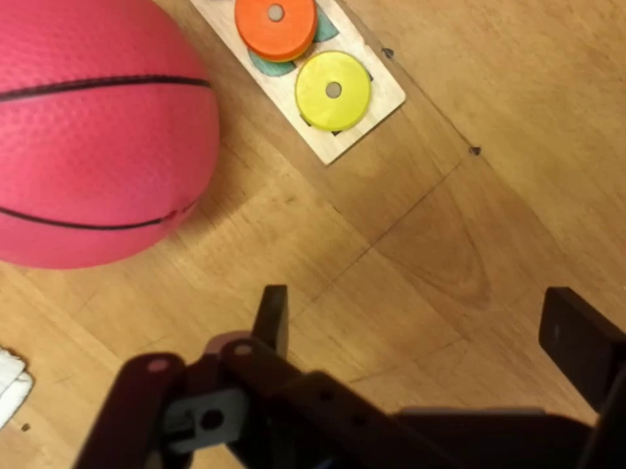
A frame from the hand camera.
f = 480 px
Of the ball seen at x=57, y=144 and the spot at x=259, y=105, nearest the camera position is the ball seen at x=57, y=144.
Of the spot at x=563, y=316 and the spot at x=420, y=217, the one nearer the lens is the spot at x=563, y=316.
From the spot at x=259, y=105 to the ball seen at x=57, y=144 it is 12 centimetres.
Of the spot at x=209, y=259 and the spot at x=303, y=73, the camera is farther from the spot at x=209, y=259.
